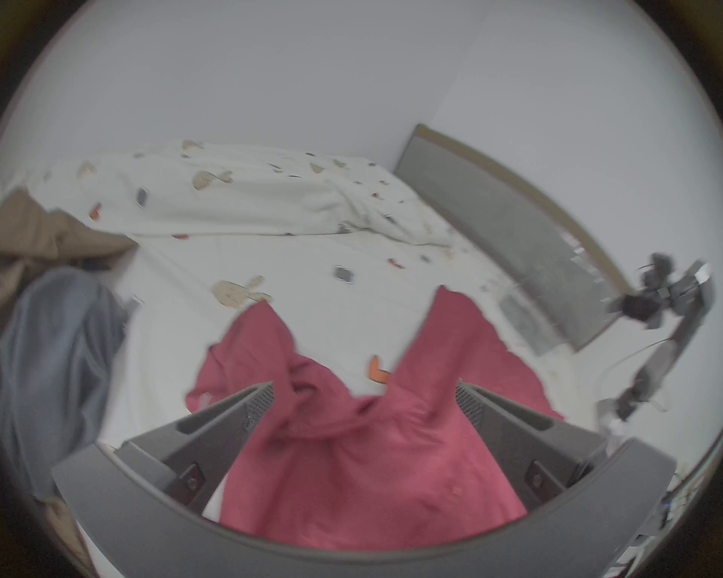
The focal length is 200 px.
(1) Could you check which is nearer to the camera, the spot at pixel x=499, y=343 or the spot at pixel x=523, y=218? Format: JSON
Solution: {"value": "spot at pixel x=499, y=343"}
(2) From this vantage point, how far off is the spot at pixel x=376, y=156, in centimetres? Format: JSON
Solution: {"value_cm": 100}
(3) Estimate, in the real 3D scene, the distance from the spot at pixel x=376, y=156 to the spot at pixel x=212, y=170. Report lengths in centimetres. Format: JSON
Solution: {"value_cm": 95}
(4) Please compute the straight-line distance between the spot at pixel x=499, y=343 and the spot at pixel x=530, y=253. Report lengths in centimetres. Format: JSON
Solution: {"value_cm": 67}
